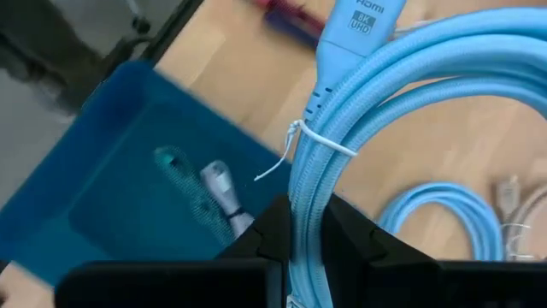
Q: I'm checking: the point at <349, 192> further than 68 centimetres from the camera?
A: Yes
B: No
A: B
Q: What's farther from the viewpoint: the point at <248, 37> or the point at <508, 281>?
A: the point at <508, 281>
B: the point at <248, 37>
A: B
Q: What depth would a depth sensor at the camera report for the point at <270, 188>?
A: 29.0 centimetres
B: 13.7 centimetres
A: A
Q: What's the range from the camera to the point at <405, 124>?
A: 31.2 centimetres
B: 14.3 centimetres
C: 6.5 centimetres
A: A
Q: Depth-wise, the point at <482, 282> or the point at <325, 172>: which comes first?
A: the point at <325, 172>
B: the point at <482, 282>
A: B
